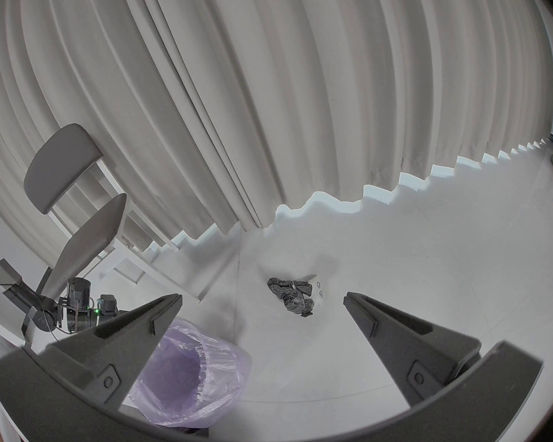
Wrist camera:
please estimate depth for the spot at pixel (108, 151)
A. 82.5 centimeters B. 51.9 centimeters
B
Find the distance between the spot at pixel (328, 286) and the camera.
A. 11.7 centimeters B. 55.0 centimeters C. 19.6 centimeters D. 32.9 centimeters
B
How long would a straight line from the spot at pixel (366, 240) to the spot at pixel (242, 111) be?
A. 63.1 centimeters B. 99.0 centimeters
A
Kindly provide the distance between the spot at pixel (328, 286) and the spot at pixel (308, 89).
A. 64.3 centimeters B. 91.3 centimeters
A
